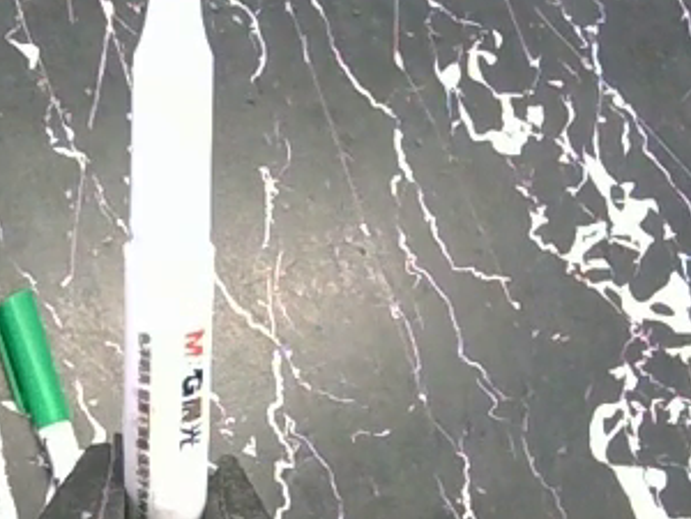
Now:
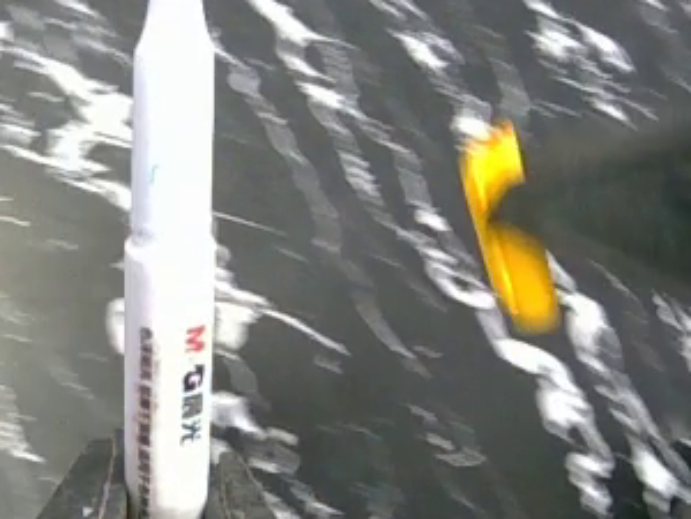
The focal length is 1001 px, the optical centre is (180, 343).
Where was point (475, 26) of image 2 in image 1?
out of view
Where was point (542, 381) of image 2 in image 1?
out of view
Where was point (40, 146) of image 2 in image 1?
[553, 235]
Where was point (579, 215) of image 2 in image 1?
out of view
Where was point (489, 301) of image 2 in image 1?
out of view
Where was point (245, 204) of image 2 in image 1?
out of view
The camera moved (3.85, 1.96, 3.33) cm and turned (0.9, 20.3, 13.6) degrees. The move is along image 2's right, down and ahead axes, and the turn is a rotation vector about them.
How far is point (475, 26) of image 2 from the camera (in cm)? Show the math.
Same point in image 1: out of view, so can't triangulate
Depth: about 45.5 cm
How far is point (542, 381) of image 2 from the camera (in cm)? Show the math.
Same point in image 1: out of view, so can't triangulate
Depth: about 42.0 cm
